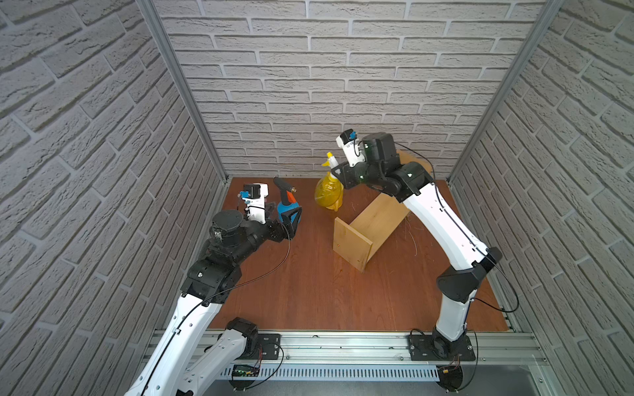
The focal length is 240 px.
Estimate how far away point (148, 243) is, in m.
0.739
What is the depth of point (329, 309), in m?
0.833
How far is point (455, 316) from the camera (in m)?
0.580
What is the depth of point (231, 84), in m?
0.904
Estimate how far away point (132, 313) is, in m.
0.687
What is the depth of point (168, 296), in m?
0.849
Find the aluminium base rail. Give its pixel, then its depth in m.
(316, 349), 0.774 m
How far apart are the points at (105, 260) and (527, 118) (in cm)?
131.3
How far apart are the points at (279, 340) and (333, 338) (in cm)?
17.7
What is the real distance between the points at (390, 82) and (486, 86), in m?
0.367
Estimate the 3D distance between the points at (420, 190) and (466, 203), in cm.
82.4
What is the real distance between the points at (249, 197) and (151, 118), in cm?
50.1
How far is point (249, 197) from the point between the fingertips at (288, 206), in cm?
13.8
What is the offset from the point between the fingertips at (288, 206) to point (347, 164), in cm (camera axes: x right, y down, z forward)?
15.8, -11.0, -1.8
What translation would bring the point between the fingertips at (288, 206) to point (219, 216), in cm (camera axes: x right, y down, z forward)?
-10.6, 1.5, -18.1
